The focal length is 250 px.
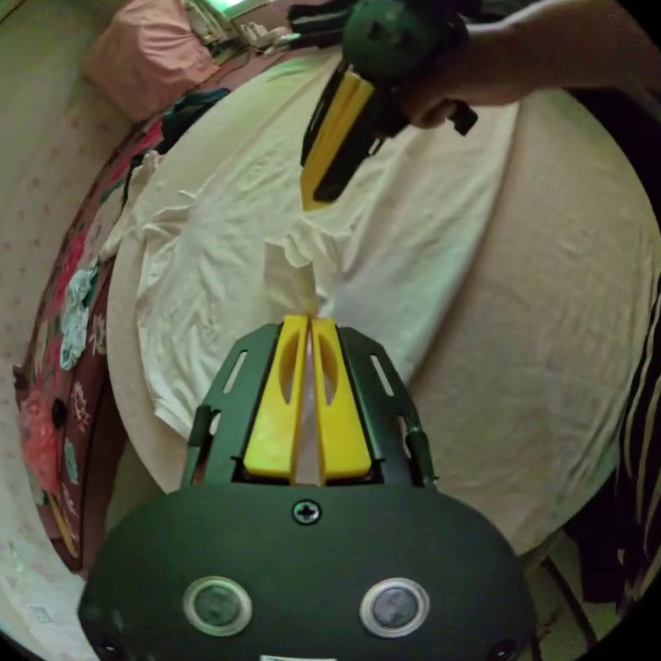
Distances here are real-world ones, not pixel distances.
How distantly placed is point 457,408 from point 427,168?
238 millimetres

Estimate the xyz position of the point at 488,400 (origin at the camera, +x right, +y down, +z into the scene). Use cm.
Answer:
(12.7, 5.6, 17.4)

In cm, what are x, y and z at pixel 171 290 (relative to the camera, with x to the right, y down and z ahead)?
(-23.1, -5.6, 31.1)

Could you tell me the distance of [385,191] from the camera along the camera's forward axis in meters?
0.23

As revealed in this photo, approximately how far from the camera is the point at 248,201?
297 mm

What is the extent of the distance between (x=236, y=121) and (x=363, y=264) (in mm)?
460

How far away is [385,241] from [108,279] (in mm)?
740

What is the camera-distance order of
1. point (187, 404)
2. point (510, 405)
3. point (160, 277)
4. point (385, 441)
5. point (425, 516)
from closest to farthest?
point (425, 516), point (385, 441), point (510, 405), point (187, 404), point (160, 277)

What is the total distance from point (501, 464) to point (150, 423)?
16.20 inches

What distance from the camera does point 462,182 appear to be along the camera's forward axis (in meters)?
0.21

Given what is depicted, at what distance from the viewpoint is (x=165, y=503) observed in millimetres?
43

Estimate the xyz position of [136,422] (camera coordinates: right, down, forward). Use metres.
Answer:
(-0.290, 0.145, 0.289)

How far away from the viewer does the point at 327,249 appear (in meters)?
0.23

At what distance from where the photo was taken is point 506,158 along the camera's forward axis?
196mm

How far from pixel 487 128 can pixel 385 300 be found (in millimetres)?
267

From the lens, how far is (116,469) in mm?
574

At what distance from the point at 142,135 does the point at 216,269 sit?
1593 millimetres

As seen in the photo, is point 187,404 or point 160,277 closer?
point 187,404

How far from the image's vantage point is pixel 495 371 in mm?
176

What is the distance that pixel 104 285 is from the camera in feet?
1.70

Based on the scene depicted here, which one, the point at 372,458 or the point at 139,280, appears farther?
the point at 139,280

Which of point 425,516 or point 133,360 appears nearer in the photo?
point 425,516

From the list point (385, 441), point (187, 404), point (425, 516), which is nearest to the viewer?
point (425, 516)
